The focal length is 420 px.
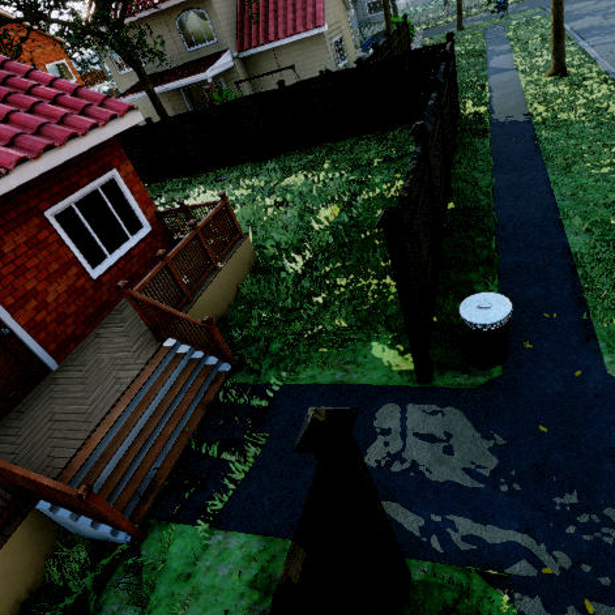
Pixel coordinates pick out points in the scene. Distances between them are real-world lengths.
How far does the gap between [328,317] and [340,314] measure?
23 cm

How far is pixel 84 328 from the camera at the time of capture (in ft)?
27.2

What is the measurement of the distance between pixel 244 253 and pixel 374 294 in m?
3.41

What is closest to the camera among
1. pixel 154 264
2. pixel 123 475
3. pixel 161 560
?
pixel 161 560

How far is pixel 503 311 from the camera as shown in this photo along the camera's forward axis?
204 inches

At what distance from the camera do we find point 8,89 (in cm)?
824

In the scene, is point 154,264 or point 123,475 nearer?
point 123,475

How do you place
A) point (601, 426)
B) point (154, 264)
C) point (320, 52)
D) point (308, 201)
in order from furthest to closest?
1. point (320, 52)
2. point (308, 201)
3. point (154, 264)
4. point (601, 426)

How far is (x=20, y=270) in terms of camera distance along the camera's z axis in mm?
7381

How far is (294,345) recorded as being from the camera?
288 inches

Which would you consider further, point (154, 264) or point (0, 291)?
point (154, 264)

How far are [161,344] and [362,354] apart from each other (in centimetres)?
337

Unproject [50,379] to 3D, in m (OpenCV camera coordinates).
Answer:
(-4.31, 1.25, 7.46)

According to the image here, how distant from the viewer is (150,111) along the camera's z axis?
2778 cm

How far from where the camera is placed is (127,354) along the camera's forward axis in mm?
7313

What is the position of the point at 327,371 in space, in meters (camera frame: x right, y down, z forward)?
(0.33, 1.02, 6.54)

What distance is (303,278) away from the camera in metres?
8.89

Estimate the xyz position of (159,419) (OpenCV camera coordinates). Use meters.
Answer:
(-2.12, 1.66, 6.24)

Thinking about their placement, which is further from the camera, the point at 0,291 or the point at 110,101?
the point at 110,101

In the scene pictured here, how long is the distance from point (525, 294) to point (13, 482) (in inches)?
295

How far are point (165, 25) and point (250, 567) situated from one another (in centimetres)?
2767

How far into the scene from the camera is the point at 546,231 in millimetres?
7817

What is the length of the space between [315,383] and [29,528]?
154 inches
